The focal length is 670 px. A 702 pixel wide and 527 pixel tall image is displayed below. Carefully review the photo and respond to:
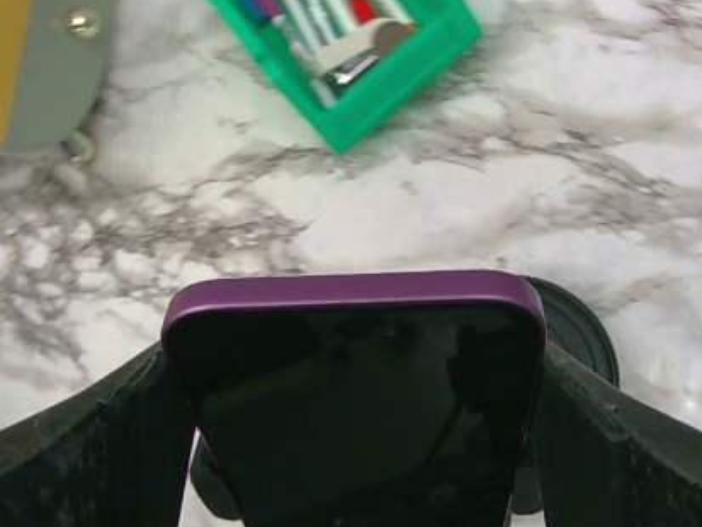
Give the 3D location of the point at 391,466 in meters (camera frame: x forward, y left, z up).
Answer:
(0.148, -0.009, -0.045)

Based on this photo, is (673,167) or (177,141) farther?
(177,141)

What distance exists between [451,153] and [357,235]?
0.266ft

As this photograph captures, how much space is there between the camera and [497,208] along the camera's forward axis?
414mm

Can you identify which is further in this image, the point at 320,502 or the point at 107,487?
the point at 320,502

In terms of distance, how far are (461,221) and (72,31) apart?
307 millimetres

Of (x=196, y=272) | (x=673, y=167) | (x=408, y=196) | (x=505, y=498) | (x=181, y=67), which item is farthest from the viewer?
(x=181, y=67)

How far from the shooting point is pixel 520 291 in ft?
0.398

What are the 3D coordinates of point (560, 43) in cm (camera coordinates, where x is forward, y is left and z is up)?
(42.4, -13.5, 14.2)

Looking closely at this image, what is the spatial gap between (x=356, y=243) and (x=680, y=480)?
1.229 feet

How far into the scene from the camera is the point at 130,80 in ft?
1.750

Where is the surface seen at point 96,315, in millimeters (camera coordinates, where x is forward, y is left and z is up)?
(497, 186, -38)

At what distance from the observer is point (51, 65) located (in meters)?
0.467

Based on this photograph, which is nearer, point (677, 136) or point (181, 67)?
point (677, 136)

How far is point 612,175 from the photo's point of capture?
1.295ft

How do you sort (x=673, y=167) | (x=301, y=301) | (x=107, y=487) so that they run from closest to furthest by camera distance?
(x=107, y=487) → (x=301, y=301) → (x=673, y=167)

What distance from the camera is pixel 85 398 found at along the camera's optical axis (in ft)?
0.355

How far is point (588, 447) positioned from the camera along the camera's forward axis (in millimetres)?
98

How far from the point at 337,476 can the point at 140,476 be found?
5.2cm

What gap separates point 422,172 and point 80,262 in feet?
0.878

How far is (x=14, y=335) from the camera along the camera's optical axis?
1.697 ft

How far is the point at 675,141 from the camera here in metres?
0.387
